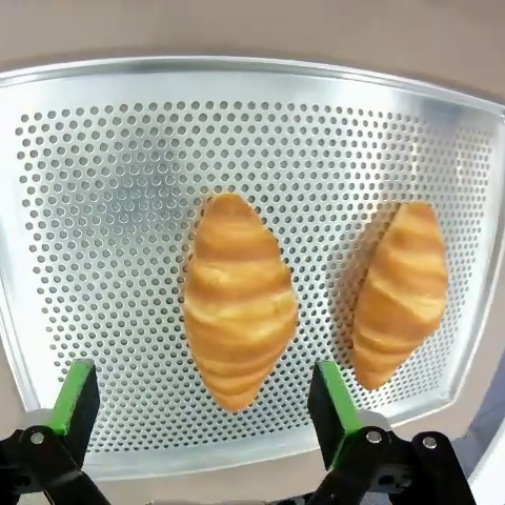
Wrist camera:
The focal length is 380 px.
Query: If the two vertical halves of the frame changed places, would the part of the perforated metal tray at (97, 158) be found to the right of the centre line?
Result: Yes
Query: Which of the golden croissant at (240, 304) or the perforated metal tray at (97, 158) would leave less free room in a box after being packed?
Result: The perforated metal tray
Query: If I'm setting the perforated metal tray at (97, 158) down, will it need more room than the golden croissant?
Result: Yes
